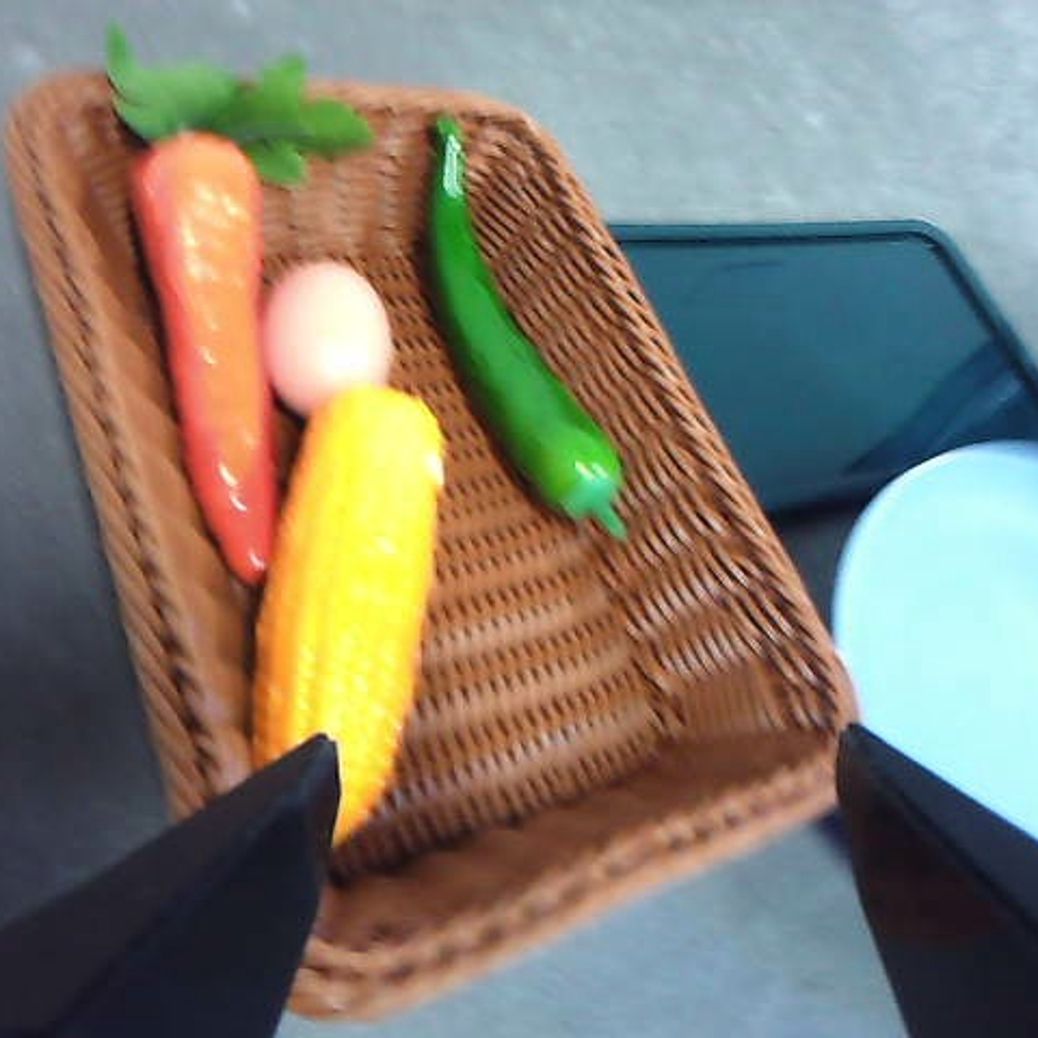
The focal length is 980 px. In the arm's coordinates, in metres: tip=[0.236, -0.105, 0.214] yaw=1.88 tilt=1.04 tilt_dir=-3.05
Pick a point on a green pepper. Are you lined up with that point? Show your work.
Green pepper: at (513, 368)
Going straight down, the gripper lands at: (399, 986)
Error right in the image ~ 0.021 m
Error up in the image ~ 0.217 m
Image right, in the arm's axes = (cos(yaw), sin(yaw)) = (cos(1.88), sin(1.88)) = (-0.304, 0.953)
Image up, in the arm's axes = (-sin(yaw), cos(yaw)) = (-0.953, -0.304)
Move = error right * image right + error up * image up = 0.021 * (-0.304, 0.953) + 0.217 * (-0.953, -0.304) = (-0.213, -0.046) m
Goal = tip + move = (0.236, -0.105) + (-0.213, -0.046) = (0.023, -0.151) m
Length of the move = sqrt((-0.213)**2 + (-0.046)**2) = 0.218 m
Lined up (within 0.02 m)? 0.218 >= 0.02, so no
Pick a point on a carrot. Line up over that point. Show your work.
Carrot: at (210, 325)
Going straight down, the gripper lands at: (399, 986)
Error right in the image ~ -0.081 m
Error up in the image ~ 0.186 m
Image right, in the arm's axes = (cos(yaw), sin(yaw)) = (cos(1.88), sin(1.88)) = (-0.304, 0.953)
Image up, in the arm's axes = (-sin(yaw), cos(yaw)) = (-0.953, -0.304)
Move = error right * image right + error up * image up = -0.081 * (-0.304, 0.953) + 0.186 * (-0.953, -0.304) = (-0.153, -0.134) m
Goal = tip + move = (0.236, -0.105) + (-0.153, -0.134) = (0.083, -0.239) m
Length of the move = sqrt((-0.153)**2 + (-0.134)**2) = 0.203 m
Lined up to begin with (within 0.02 m)? 0.203 >= 0.02, so no
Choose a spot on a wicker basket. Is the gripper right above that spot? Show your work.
Wicker basket: at (535, 868)
Going straight down, the gripper lands at: (399, 986)
Error right in the image ~ 0.033 m
Error up in the image ~ 0.032 m
Image right, in the arm's axes = (cos(yaw), sin(yaw)) = (cos(1.88), sin(1.88)) = (-0.304, 0.953)
Image up, in the arm's axes = (-sin(yaw), cos(yaw)) = (-0.953, -0.304)
Move = error right * image right + error up * image up = 0.033 * (-0.304, 0.953) + 0.032 * (-0.953, -0.304) = (-0.041, 0.022) m
Goal = tip + move = (0.236, -0.105) + (-0.041, 0.022) = (0.195, -0.083) m
Length of the move = sqrt((-0.041)**2 + 0.022**2) = 0.047 m
Lined up (within 0.02 m)? 0.047 >= 0.02, so no
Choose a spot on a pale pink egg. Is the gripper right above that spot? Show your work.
Pale pink egg: at (327, 329)
Going straight down, the gripper lands at: (399, 986)
Error right in the image ~ -0.047 m
Error up in the image ~ 0.199 m
Image right, in the arm's axes = (cos(yaw), sin(yaw)) = (cos(1.88), sin(1.88)) = (-0.304, 0.953)
Image up, in the arm's axes = (-sin(yaw), cos(yaw)) = (-0.953, -0.304)
Move = error right * image right + error up * image up = -0.047 * (-0.304, 0.953) + 0.199 * (-0.953, -0.304) = (-0.175, -0.105) m
Goal = tip + move = (0.236, -0.105) + (-0.175, -0.105) = (0.061, -0.210) m
Length of the move = sqrt((-0.175)**2 + (-0.105)**2) = 0.204 m
Lined up (within 0.02 m)? 0.204 >= 0.02, so no
